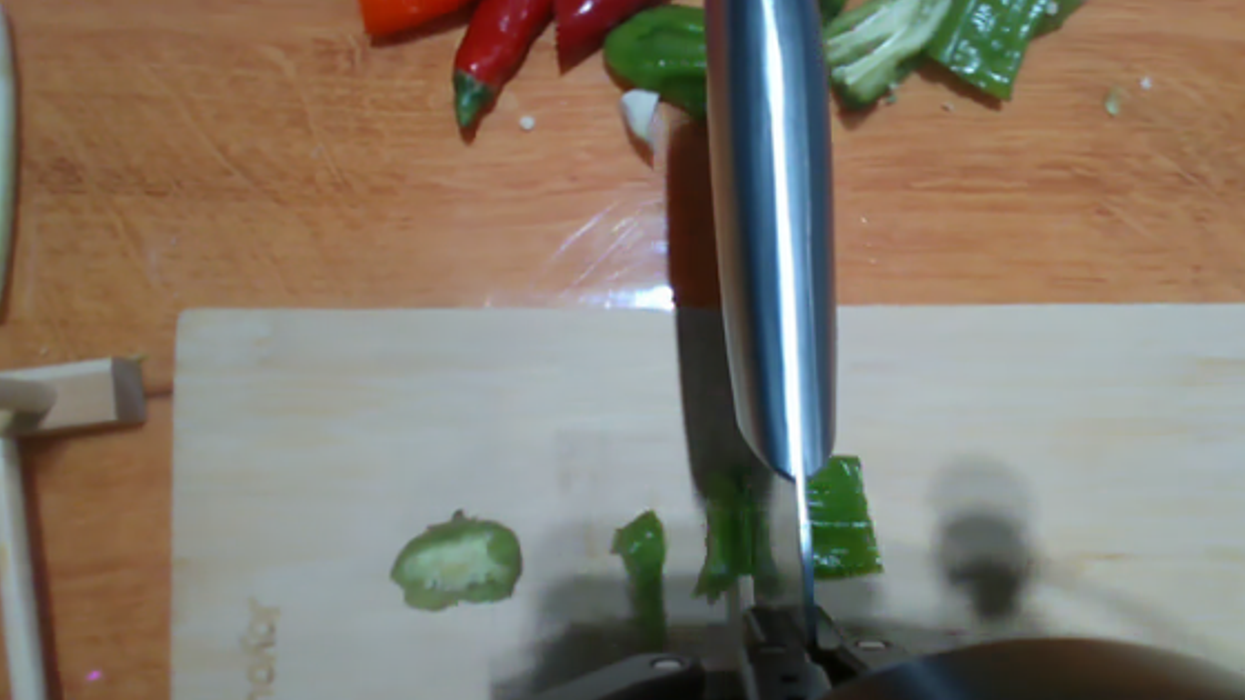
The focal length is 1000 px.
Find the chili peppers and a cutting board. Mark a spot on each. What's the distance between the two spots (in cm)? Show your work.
Chili peppers: at (456, 558), depth ~ 29.2 cm
Cutting board: at (336, 441), depth ~ 29.4 cm
Gap in the image plane ~ 4.9 cm
Depth gap = 29.4 - 29.2 = 0.2 cm
Straight-line distance = sqrt(gap in the image plane**2 + depth gap**2) = sqrt(4.9**2 + 0.2**2) = 4.9 cm
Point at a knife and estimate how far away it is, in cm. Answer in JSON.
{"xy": [772, 218], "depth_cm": 18.5}
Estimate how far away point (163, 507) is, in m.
0.310
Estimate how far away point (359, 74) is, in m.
0.316
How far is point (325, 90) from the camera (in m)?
0.316
